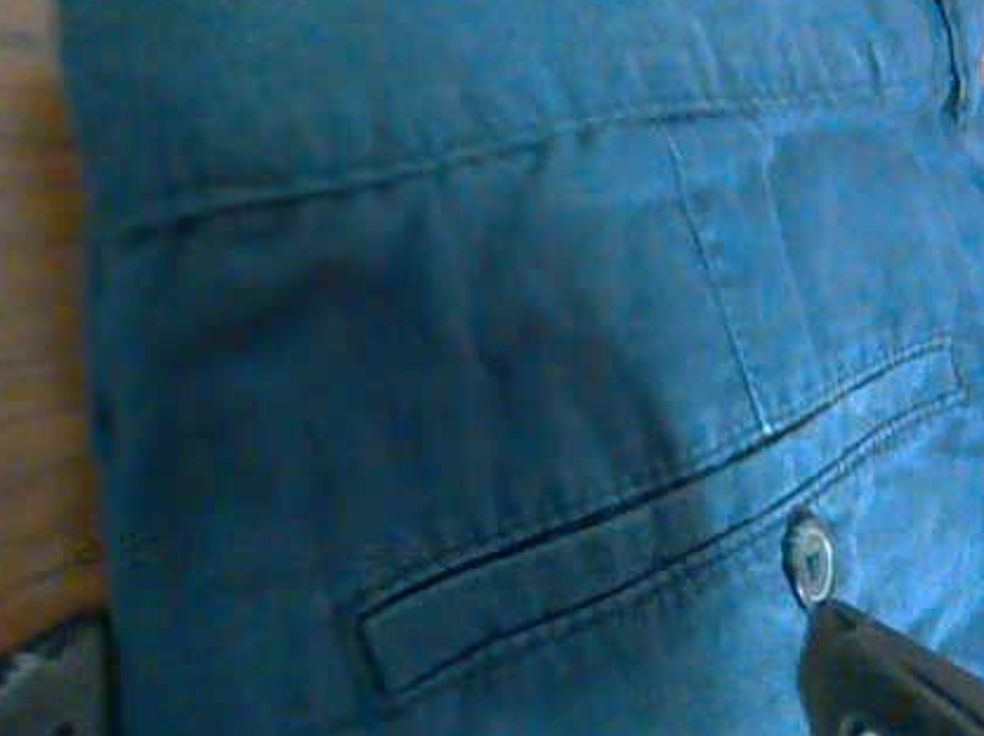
In the wrist camera image, what side-to-side and up-down translation aligns the tool tip with the welt pocket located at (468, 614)? Report lengths in m.
right by 0.002 metres, up by 0.002 metres
In the wrist camera image, what side-to-side and up-down translation aligns the tool tip with the blue fabric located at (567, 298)?
A) right by 0.017 metres, down by 0.036 metres
B) right by 0.017 metres, up by 0.036 metres
B) right by 0.017 metres, up by 0.036 metres
How far in the gripper's pointing direction does the welt pocket lie beyond the fingertips? Report lengths in m.
0.008 metres
How far forward must the end effector still travel before its fingertips come level with the blue fabric?
A) 0.036 metres
B) 0.016 metres
C) 0.054 metres
D) 0.024 metres
A) 0.036 metres
Along the gripper's forward direction, how far do the fingertips have left to the small button?
A) 0.030 metres
B) 0.014 metres
A) 0.030 metres
Which side of the fingers is the small button on, and how far over?
A) left by 0.057 metres
B) right by 0.057 metres
B) right by 0.057 metres
